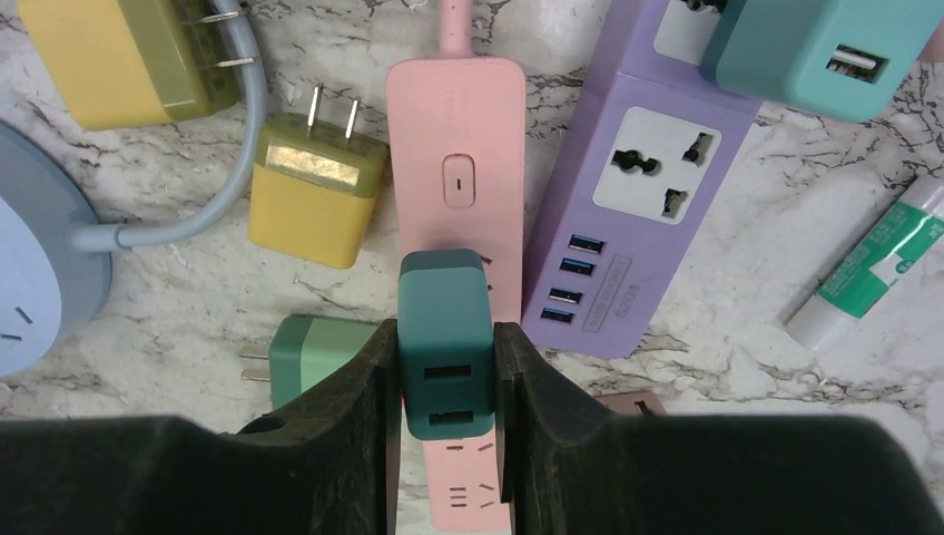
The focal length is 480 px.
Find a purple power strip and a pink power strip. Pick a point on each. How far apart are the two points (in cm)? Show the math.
Purple power strip: at (640, 190), depth ≈ 16.2 cm
Pink power strip: at (456, 145), depth ≈ 15.6 cm
Difference across the image ≈ 6.3 cm
Depth difference = 16.2 - 15.6 = 0.6 cm
Total distance = sqrt(difference across the image^2 + depth difference^2) = sqrt(6.3^2 + 0.6^2) = 6.3 cm
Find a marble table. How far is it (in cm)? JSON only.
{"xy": [145, 323], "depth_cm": 21.8}
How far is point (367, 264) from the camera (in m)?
0.206
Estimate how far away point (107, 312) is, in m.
0.215
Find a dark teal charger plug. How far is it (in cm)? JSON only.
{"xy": [443, 295], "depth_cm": 13.6}
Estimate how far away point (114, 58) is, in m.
0.142
